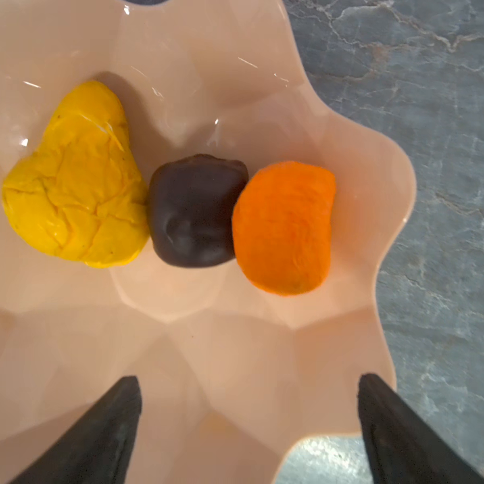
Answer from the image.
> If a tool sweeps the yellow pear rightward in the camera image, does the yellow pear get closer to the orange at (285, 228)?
yes
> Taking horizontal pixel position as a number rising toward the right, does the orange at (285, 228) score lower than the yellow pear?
no
